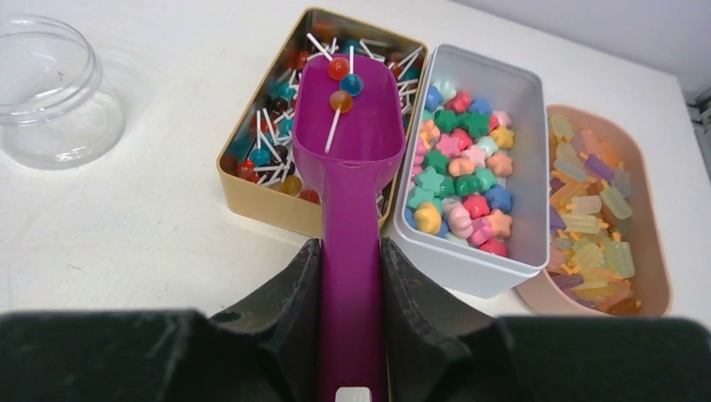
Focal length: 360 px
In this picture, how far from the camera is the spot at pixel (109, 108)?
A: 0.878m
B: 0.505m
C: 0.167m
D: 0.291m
D
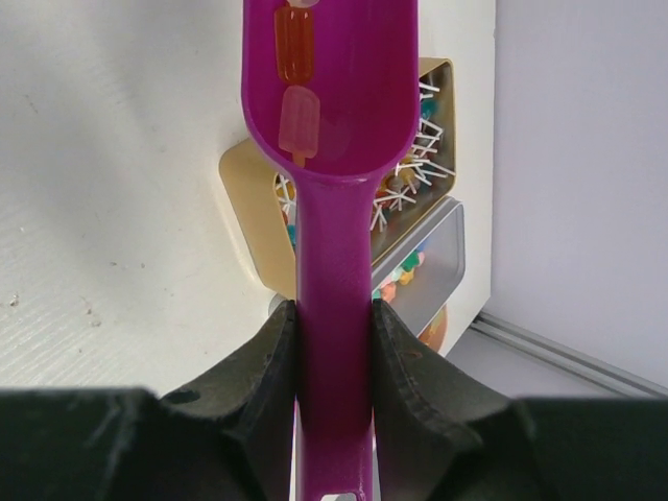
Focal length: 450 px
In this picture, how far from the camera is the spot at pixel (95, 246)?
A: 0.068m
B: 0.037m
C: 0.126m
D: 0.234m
D
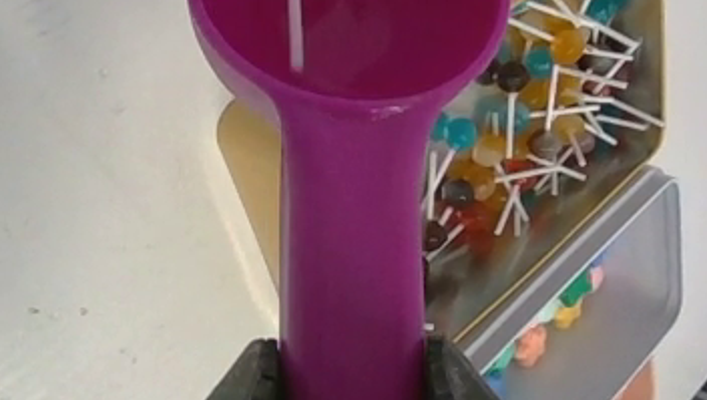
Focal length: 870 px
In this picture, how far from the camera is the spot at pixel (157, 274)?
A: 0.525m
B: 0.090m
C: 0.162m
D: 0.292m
D
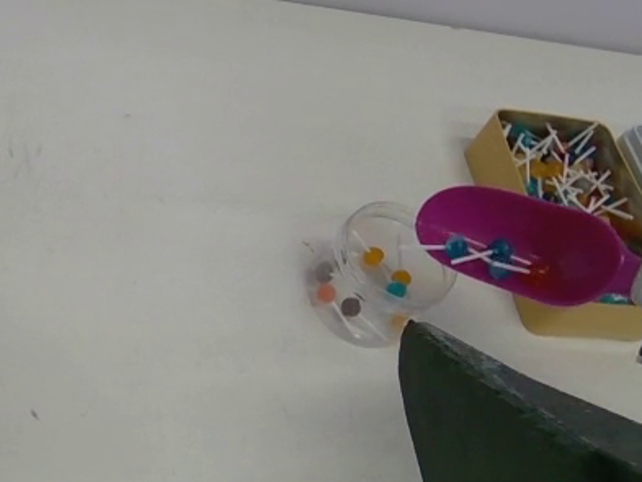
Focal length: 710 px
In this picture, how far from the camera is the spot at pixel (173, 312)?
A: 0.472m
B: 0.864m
A
